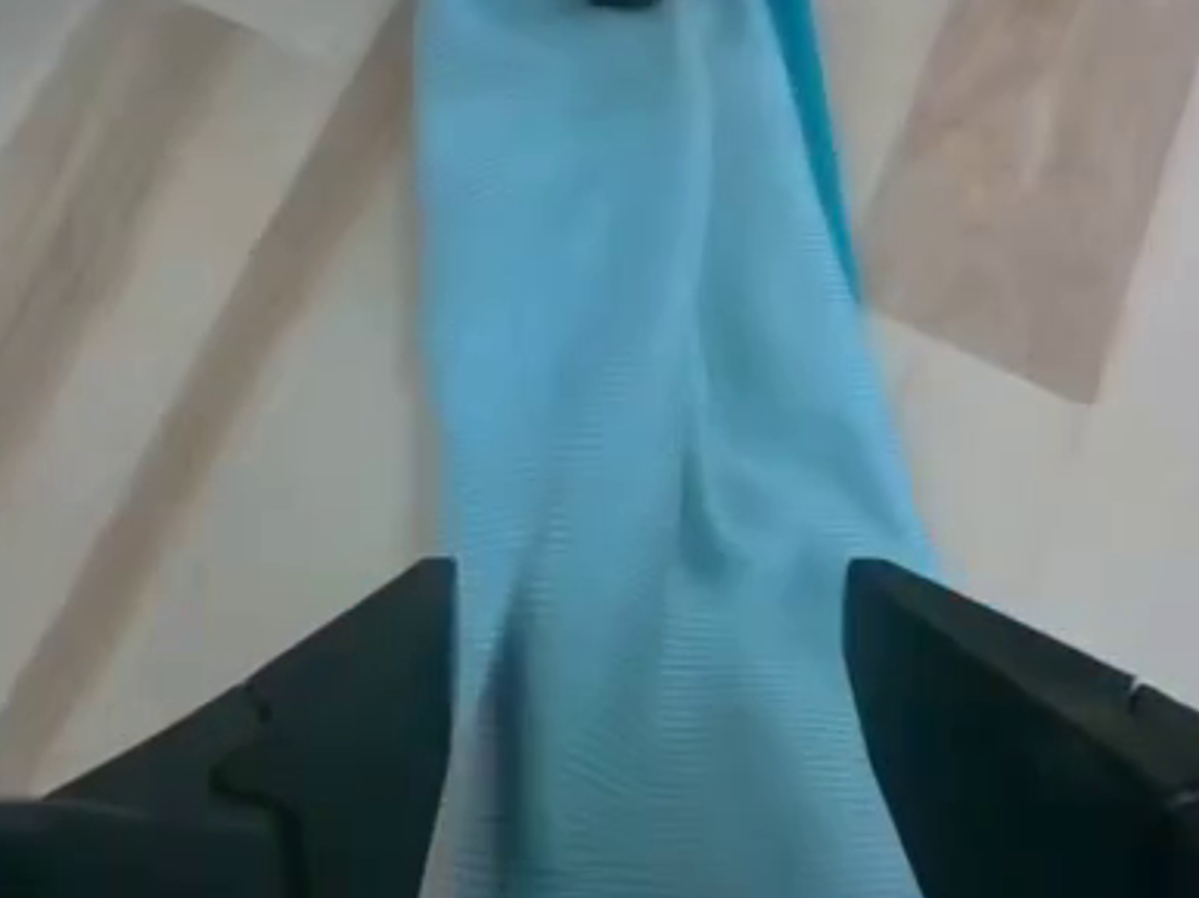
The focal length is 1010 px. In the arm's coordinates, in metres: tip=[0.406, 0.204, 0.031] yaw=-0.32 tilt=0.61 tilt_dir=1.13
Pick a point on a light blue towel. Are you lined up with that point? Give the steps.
Light blue towel: pixel (672, 467)
Going straight down, the gripper lands at: (604, 614)
Offset right in the picture ~ 0.011 m
Offset up in the picture ~ 0.021 m
Picture right, in the arm's axes = (cos(yaw), sin(yaw)) = (cos(-0.32), sin(-0.32)) = (0.949, -0.315)
Picture up, in the arm's axes = (-sin(yaw), cos(yaw)) = (0.315, 0.949)
Move = offset right * picture right + offset up * picture up = 0.011 * (0.949, -0.315) + 0.021 * (0.315, 0.949) = (0.017, 0.016) m
New position = tip + move = (0.406, 0.204) + (0.017, 0.016) = (0.423, 0.220) m
Distance to move = sqrt(0.017**2 + 0.016**2) = 0.023 m
Lined up (within 0.02 m)? 0.023 >= 0.02, so no
